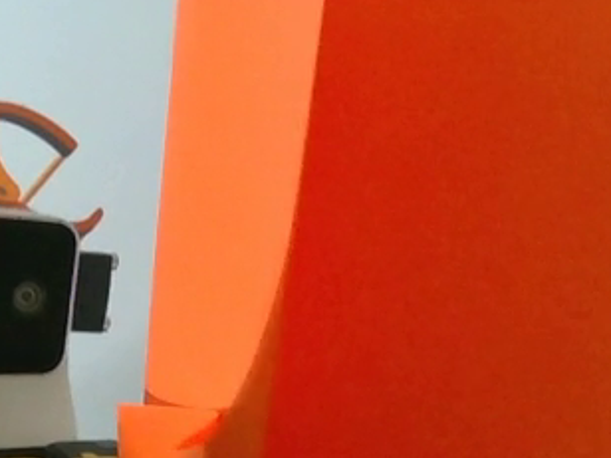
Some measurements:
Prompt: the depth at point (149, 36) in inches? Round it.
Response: ~28in.

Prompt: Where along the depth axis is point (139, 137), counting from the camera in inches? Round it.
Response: ~28in.

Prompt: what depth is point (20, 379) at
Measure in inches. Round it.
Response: ~8in.

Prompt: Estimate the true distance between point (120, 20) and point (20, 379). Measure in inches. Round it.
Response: ~22in.

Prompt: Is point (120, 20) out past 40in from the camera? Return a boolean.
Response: False

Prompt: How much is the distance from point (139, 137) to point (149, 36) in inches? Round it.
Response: ~4in.

